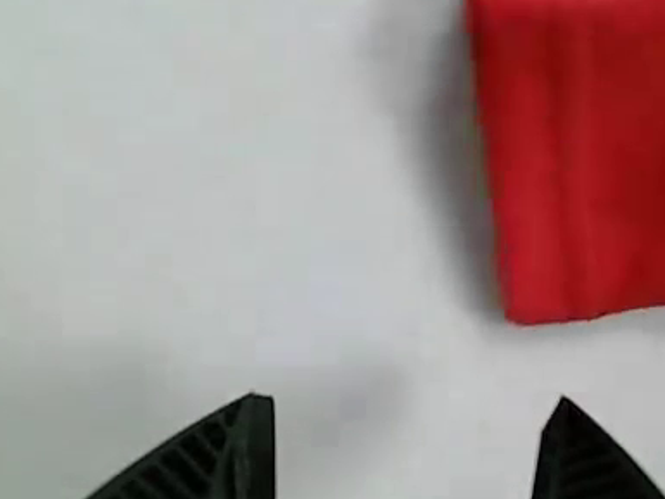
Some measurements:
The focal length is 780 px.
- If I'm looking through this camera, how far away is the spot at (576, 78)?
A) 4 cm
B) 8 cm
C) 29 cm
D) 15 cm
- D
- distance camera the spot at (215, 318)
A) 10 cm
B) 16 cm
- B
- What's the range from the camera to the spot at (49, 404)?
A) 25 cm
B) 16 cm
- B
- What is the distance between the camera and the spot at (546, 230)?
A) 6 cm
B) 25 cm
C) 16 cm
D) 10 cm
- C
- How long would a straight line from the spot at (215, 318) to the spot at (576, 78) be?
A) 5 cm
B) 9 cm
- B
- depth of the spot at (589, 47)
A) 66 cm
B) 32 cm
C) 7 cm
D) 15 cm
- D
